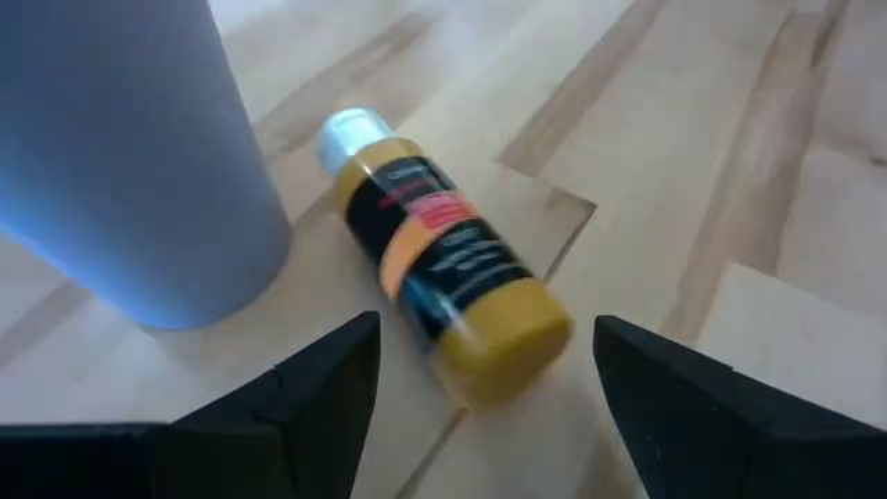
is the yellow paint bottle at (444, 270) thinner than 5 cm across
yes
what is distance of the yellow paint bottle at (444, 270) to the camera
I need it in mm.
Roughly 105 mm from the viewpoint.
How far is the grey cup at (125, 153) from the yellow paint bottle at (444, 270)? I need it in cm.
Roughly 6.9 cm.
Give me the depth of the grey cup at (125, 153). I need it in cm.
8.6 cm or so.
